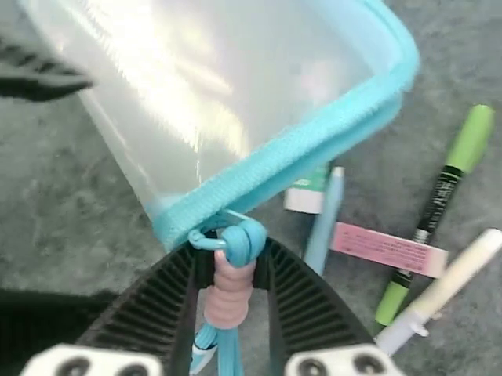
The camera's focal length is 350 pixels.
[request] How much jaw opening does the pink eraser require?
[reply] 0.6 in
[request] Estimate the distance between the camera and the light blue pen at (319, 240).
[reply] 7.7 in
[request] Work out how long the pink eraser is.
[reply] 2.3 in
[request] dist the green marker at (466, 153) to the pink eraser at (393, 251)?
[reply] 2.9 in
